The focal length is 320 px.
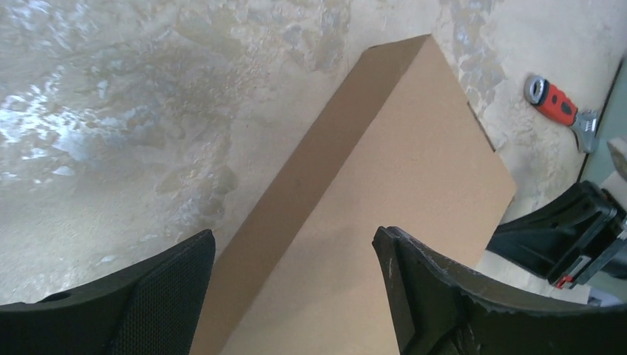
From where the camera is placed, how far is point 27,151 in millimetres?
151

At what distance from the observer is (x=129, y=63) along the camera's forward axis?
16.7cm

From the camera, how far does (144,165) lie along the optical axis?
17.9 cm

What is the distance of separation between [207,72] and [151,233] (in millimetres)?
101

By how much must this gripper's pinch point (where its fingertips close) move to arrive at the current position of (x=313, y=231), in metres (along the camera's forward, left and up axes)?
(0.025, -0.005, -0.003)

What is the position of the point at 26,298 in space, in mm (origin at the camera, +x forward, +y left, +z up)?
(161, 149, -60)

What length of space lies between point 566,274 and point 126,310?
39.5 cm

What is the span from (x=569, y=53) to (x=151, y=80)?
0.529 meters

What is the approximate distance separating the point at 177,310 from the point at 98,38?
5.53 inches

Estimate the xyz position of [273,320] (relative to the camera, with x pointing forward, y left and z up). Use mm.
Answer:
(170, 24, -75)

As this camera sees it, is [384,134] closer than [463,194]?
Yes

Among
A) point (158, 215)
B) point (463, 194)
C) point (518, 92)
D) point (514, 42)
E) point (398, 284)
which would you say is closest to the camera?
point (398, 284)

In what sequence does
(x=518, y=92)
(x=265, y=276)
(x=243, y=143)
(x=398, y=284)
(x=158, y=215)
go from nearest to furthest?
(x=398, y=284) < (x=265, y=276) < (x=158, y=215) < (x=243, y=143) < (x=518, y=92)

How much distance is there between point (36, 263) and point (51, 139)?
2.53 inches

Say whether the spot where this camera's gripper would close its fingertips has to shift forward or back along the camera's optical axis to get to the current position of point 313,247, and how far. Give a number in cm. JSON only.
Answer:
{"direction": "forward", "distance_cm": 2.7}

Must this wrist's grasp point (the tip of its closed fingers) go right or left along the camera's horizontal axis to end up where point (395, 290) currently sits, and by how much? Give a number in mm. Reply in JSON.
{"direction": "right", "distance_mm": 42}

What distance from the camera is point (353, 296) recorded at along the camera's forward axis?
19.8cm

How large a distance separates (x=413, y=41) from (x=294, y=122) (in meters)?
0.095

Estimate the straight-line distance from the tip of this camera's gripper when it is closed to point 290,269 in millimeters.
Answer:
32

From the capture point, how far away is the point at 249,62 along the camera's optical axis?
201 millimetres

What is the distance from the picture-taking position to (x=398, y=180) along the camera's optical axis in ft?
0.663

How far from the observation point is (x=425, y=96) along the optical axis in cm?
20.3

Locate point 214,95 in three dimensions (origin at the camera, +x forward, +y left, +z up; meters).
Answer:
(0.193, 0.063, 0.052)

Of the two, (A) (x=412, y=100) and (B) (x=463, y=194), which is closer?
(A) (x=412, y=100)

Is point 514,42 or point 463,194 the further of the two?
point 514,42

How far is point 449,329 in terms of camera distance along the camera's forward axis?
0.087 m

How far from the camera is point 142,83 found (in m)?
0.171
